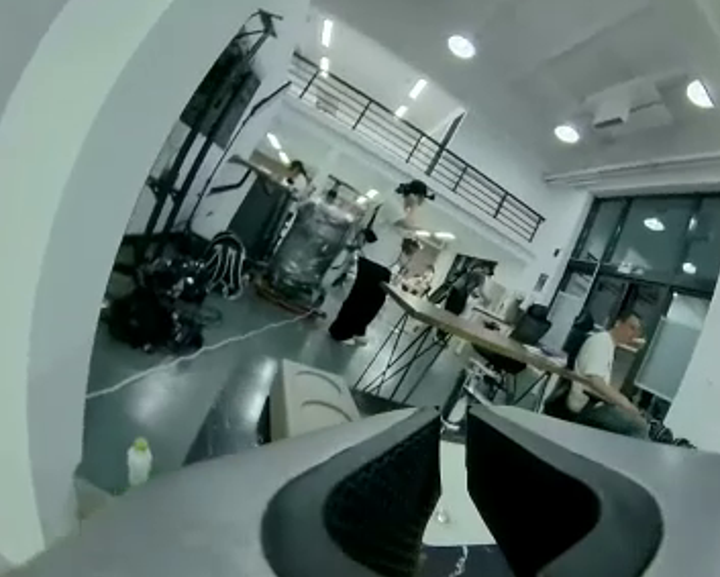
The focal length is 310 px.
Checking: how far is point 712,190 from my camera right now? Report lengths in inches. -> 107.9 inches
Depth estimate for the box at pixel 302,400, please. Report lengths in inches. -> 17.4 inches
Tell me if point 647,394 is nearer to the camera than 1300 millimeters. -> No
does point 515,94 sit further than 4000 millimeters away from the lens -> Yes
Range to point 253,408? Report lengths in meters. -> 0.489 meters
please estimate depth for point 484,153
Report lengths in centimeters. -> 628.5 centimeters
